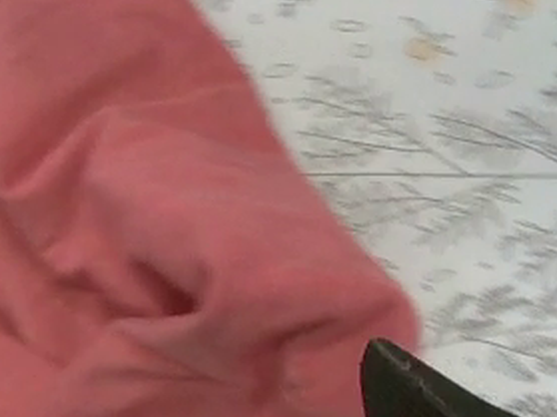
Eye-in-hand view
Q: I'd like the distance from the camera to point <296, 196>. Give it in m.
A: 0.266 meters
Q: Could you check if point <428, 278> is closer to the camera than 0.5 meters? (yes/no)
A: yes
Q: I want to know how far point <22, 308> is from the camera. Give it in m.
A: 0.288 meters
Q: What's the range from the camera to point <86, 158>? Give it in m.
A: 0.268 meters
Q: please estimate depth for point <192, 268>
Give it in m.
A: 0.237 meters
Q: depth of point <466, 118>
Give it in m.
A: 0.301 meters
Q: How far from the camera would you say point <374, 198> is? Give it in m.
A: 0.297 meters
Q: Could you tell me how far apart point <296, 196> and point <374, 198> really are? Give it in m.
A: 0.043 meters
